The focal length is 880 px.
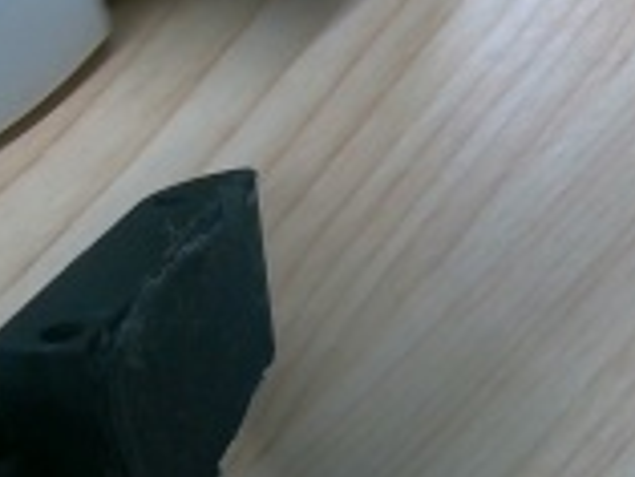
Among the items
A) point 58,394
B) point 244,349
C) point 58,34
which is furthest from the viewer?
point 58,34

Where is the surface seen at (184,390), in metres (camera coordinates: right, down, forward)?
(-0.011, 0.013, 0.079)

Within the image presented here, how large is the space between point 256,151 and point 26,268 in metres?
0.032

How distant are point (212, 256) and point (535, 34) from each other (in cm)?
6.1

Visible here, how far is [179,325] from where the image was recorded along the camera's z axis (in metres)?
0.079

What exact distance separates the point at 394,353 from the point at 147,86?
0.171 ft

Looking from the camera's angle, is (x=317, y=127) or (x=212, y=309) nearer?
(x=212, y=309)

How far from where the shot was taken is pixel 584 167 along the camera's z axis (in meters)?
0.111

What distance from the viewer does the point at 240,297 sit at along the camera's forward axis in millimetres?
90

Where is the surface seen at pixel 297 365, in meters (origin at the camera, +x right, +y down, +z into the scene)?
(-0.002, 0.015, 0.107)

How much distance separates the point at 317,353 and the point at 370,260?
13 mm

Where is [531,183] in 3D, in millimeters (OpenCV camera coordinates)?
(28, -7, 111)

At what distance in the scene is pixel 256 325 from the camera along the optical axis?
0.306 ft

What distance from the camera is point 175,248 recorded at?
82mm

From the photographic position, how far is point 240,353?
0.090 metres

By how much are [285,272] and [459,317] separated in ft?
0.074

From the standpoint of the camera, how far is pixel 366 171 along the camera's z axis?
11.7 cm

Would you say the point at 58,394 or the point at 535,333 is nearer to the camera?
the point at 58,394

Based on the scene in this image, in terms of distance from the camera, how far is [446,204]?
0.112m

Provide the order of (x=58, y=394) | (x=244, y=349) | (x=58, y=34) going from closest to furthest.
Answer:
1. (x=58, y=394)
2. (x=244, y=349)
3. (x=58, y=34)

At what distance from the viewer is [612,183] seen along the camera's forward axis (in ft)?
0.358

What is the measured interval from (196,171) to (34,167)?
2.1 cm
